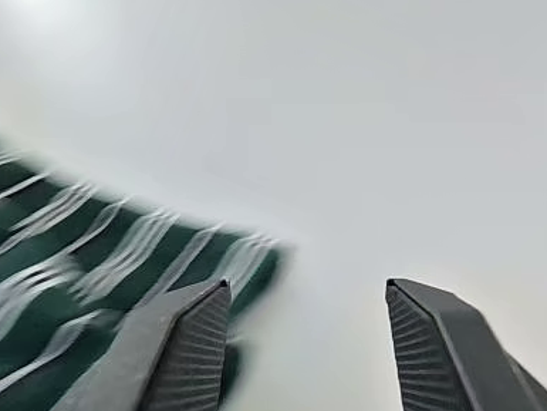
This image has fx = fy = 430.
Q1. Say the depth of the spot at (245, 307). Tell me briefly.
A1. The spot at (245, 307) is at a depth of 5.4 in.

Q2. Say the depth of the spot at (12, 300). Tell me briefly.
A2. The spot at (12, 300) is at a depth of 5.7 in.

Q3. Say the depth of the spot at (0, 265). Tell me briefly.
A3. The spot at (0, 265) is at a depth of 6.2 in.

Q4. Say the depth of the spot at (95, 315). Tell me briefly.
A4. The spot at (95, 315) is at a depth of 5.5 in.

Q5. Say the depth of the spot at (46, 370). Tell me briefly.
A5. The spot at (46, 370) is at a depth of 5.1 in.

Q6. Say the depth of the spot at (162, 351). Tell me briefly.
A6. The spot at (162, 351) is at a depth of 2.5 in.

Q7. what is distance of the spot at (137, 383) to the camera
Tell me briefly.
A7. The range from the camera to the spot at (137, 383) is 2.3 in.

